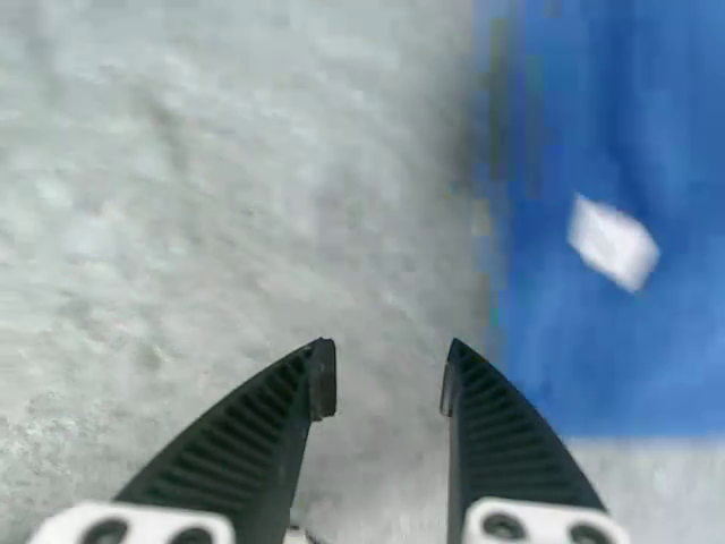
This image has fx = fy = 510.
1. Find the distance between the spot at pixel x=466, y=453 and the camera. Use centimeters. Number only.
9.2
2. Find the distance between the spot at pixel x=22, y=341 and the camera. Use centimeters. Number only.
19.4
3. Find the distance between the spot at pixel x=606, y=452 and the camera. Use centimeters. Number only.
20.6
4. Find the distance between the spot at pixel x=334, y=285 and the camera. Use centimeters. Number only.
17.8
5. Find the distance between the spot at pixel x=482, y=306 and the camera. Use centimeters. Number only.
18.0
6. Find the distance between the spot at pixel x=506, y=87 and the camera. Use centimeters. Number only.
14.9
